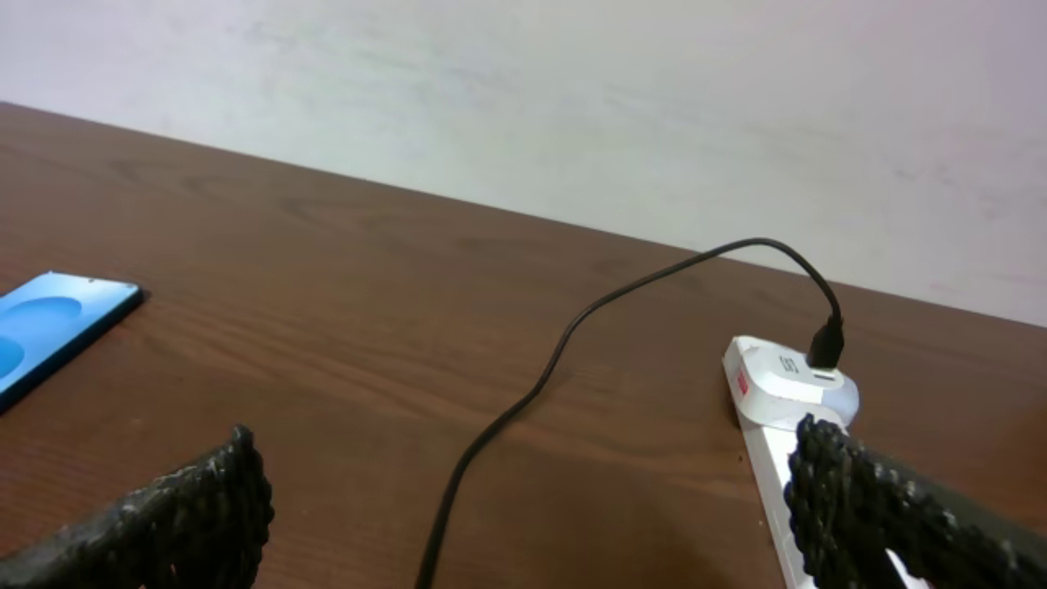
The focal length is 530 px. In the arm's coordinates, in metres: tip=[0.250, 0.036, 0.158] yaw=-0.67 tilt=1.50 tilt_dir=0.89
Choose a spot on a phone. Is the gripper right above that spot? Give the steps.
Phone: pixel (62, 308)
Going straight down, the gripper lands: below the picture
Gap right in the picture ≈ -0.290 m
Gap up in the picture ≈ 0.234 m
Picture right, in the arm's axes = (cos(yaw), sin(yaw)) = (cos(-0.67), sin(-0.67)) = (0.784, -0.621)
Picture up, in the arm's axes = (-sin(yaw), cos(yaw)) = (0.621, 0.784)
Move = gap right × picture right + gap up × picture up = -0.290 × (0.784, -0.621) + 0.234 × (0.621, 0.784) = (-0.082, 0.364) m
New position = tip + move = (0.250, 0.036) + (-0.082, 0.364) = (0.168, 0.400) m
Distance to move = √((-0.082)² + 0.364²) = 0.373 m
Lined up (within 0.02 m)? 0.373 ≥ 0.02, so no
